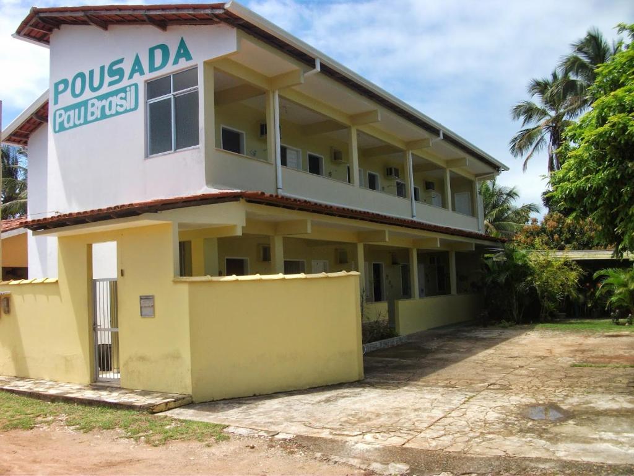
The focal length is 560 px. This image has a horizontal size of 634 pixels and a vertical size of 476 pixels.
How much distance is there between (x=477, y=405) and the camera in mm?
7621

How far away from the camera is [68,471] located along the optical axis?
5477 millimetres

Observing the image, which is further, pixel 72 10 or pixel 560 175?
pixel 72 10

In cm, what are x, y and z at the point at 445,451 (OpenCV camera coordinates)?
(131, 217, 571)

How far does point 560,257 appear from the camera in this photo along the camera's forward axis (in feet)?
63.2

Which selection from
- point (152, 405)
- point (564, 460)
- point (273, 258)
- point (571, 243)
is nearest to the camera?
point (564, 460)

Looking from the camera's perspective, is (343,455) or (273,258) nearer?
(343,455)

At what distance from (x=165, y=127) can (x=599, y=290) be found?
1502cm

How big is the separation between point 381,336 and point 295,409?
23.5 ft

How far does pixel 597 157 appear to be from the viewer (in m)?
7.90

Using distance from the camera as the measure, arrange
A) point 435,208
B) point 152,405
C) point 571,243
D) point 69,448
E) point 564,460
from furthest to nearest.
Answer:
1. point 571,243
2. point 435,208
3. point 152,405
4. point 69,448
5. point 564,460

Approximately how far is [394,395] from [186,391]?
9.98 feet

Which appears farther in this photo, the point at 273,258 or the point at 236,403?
the point at 273,258

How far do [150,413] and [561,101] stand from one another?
85.5ft

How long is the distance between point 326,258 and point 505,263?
6367 millimetres

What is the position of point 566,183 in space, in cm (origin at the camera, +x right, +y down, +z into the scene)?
(374, -82, 841)

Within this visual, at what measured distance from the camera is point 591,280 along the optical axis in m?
20.9

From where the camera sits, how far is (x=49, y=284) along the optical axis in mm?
10008

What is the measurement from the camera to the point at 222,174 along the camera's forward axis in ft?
35.7

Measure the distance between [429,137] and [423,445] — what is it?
45.5 ft

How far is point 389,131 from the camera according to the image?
17.5 m

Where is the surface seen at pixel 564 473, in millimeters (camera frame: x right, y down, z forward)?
(2205, 2090, 4992)

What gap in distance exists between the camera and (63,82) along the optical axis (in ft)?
44.9
